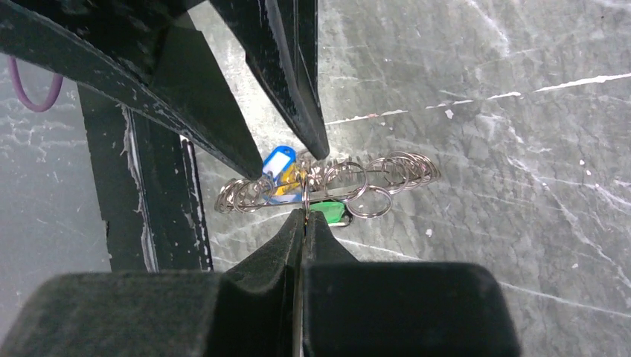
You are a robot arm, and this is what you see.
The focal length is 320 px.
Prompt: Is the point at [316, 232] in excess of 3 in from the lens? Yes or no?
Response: yes

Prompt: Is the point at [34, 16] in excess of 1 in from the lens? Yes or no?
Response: yes

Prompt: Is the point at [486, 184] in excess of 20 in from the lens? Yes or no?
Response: no

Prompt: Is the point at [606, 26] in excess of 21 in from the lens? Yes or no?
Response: no

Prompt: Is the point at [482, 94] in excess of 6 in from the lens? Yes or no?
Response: yes

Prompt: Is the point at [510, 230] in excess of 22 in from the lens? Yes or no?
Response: no

